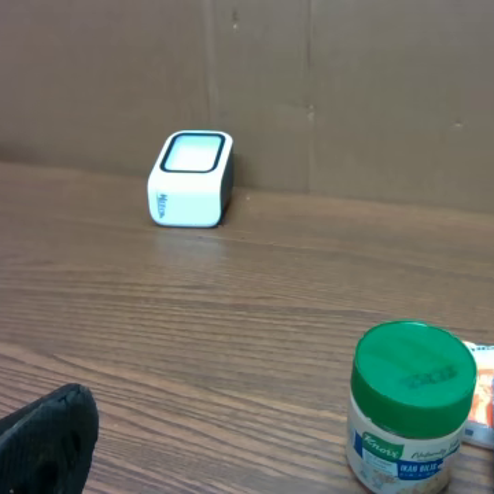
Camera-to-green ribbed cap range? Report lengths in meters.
Approximately 0.227 m.
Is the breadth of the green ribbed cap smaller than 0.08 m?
yes
